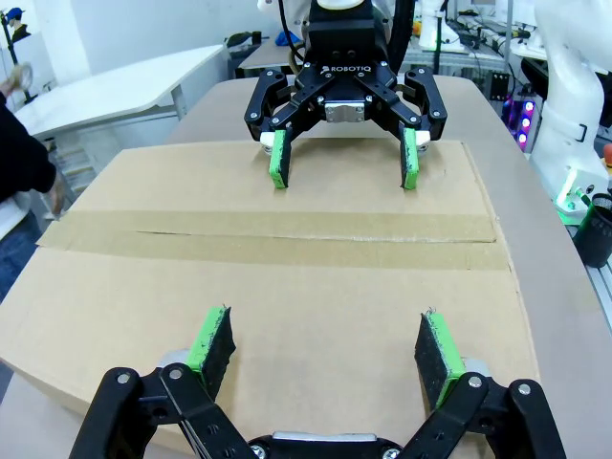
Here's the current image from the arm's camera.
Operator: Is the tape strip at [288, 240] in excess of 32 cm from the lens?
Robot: Nope
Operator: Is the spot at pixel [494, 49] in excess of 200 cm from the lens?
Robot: Nope
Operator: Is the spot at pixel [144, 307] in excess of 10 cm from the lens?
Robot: Yep
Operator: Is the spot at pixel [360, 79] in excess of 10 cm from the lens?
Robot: Yep
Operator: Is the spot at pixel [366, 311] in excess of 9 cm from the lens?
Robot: Yep
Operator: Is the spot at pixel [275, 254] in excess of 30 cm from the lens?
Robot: Nope
